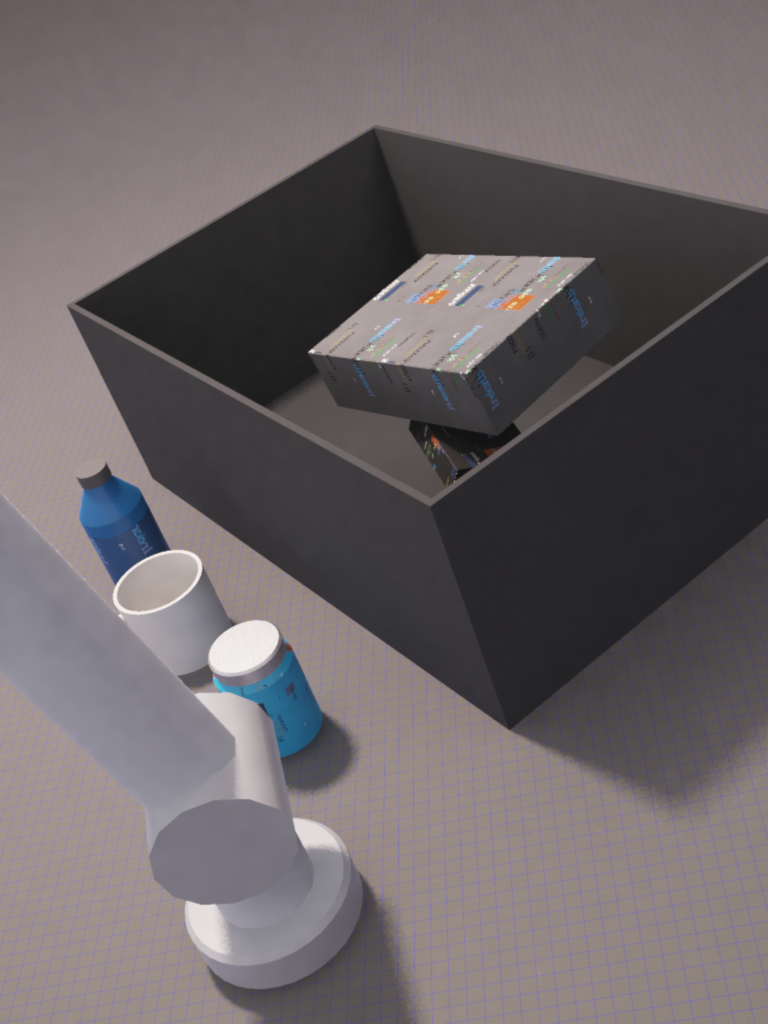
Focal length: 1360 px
which nearer the jar at (267, 680) or the bottle at (117, 519): The jar
which nearer the box at (468, 338) or the spot at (354, 68): The box at (468, 338)
the mug at (179, 620) camera depth: 116.6 cm
the spot at (593, 575) camera depth: 102.6 cm
